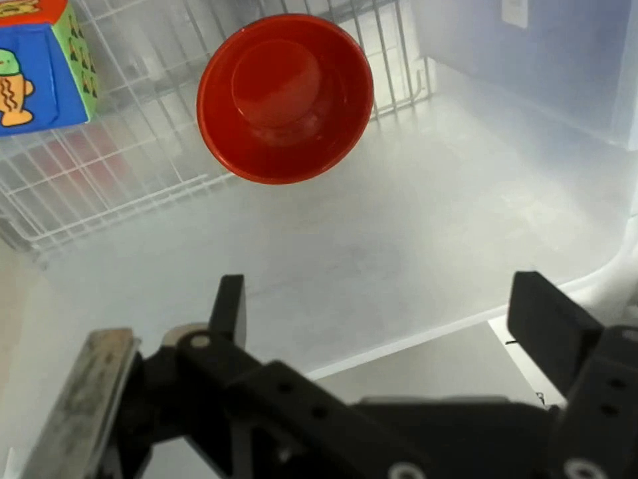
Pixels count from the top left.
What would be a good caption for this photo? A gripper's view of a red bowl and a cartoon-covered block beside a wire basket.
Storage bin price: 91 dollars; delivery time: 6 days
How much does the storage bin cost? The storage bin costs 91 dollars.
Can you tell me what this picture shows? A black gripper is held over a pale plastic surface, with a red bowl and a colourful cube by a white wire rack.
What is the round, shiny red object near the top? A red bowl
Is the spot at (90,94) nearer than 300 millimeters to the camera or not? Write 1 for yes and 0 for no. 0
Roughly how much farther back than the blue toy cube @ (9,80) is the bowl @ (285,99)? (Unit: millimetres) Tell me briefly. Approximately 138 millimeters.
